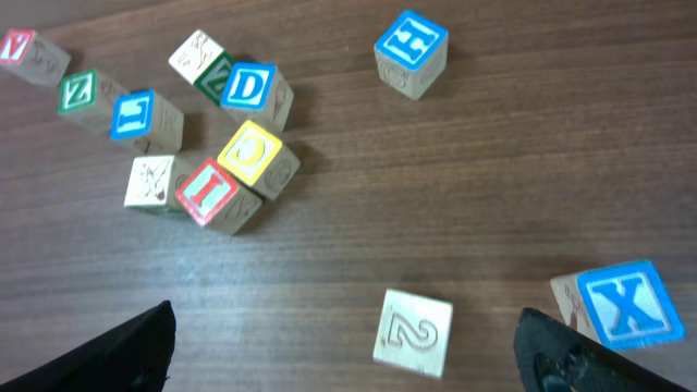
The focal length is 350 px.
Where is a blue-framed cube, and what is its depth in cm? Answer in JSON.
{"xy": [257, 93], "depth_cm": 20.6}
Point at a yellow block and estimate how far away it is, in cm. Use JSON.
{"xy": [247, 154], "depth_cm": 19.6}
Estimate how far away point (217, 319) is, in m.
0.203
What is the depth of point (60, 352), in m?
0.219
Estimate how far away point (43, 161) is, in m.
0.270
